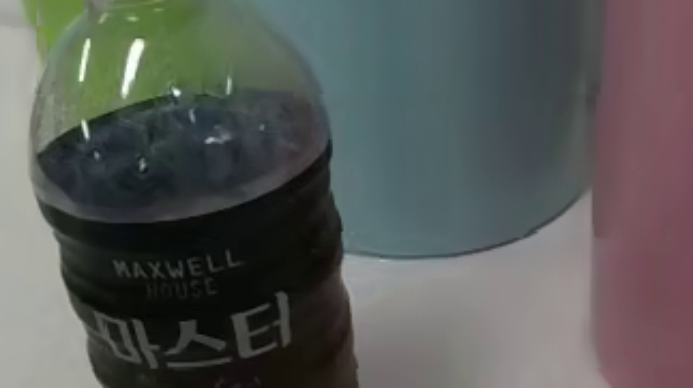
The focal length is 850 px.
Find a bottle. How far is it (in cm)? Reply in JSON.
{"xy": [181, 176], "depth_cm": 16.6}
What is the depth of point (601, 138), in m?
0.251
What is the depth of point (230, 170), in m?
0.168
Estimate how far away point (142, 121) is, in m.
0.166
